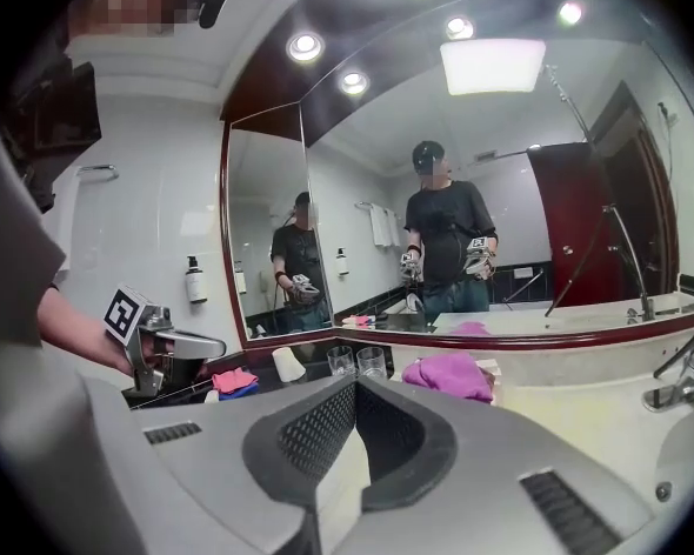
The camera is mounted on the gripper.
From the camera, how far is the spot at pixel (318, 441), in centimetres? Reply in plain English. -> The distance from the camera to the spot at pixel (318, 441) is 6.4 centimetres.
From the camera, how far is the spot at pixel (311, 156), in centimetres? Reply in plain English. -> The distance from the camera to the spot at pixel (311, 156) is 105.4 centimetres.
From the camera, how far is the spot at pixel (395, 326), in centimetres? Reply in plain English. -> The distance from the camera to the spot at pixel (395, 326) is 90.7 centimetres.
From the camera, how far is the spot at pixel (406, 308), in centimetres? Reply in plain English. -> The distance from the camera to the spot at pixel (406, 308) is 160.6 centimetres.
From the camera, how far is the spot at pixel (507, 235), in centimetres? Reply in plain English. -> The distance from the camera to the spot at pixel (507, 235) is 164.0 centimetres.
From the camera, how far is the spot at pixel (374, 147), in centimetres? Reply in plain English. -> The distance from the camera to the spot at pixel (374, 147) is 139.3 centimetres.
